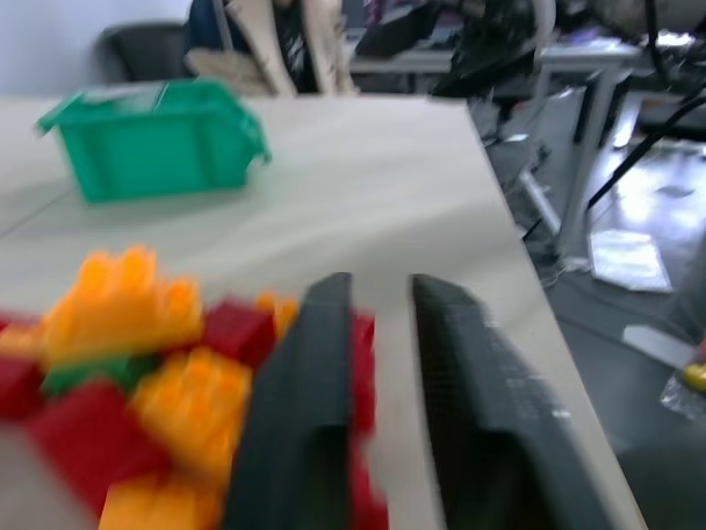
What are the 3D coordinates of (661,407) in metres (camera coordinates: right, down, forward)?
(0.655, 0.303, 0.971)

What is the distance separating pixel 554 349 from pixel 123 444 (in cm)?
20.6

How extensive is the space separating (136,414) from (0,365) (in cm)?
8.0

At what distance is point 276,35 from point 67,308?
912 mm

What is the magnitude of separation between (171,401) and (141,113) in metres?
0.285

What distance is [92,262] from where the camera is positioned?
0.212 metres

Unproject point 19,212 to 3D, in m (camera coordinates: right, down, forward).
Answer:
(-0.288, -0.046, 0.388)

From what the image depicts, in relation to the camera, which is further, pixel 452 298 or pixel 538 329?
pixel 538 329

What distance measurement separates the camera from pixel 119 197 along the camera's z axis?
0.407 m

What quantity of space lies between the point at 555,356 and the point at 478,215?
0.537ft

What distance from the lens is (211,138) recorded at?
0.390 meters

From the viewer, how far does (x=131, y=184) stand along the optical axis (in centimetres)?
40.2

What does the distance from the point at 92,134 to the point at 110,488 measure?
1.031ft

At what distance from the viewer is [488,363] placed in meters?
0.065

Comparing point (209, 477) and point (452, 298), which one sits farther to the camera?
point (209, 477)

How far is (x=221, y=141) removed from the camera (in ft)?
1.285

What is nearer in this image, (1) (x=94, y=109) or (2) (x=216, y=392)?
(2) (x=216, y=392)

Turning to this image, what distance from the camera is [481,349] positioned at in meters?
0.068

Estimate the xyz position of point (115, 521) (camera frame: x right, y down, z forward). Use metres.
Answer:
(-0.072, 0.078, 0.137)

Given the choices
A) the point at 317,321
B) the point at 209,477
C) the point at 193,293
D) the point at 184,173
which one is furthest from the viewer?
the point at 184,173

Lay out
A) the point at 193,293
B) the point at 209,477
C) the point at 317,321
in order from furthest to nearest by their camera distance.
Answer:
1. the point at 193,293
2. the point at 209,477
3. the point at 317,321

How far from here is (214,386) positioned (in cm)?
16.5

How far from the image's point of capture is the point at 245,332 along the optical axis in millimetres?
196
